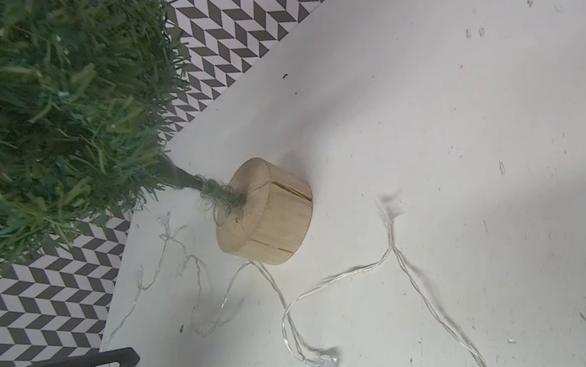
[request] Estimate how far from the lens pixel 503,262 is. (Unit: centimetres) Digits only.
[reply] 18.8
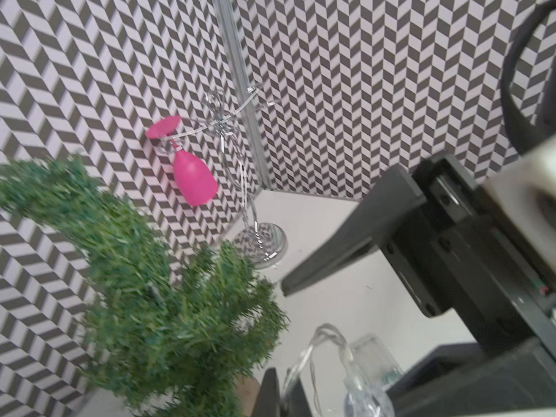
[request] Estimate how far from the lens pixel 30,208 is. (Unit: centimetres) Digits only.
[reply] 17.2
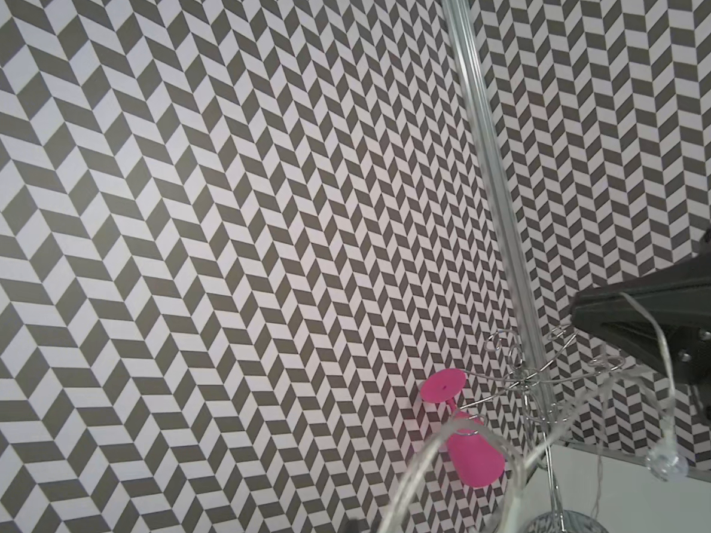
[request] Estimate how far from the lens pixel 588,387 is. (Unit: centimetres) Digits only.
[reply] 84.1
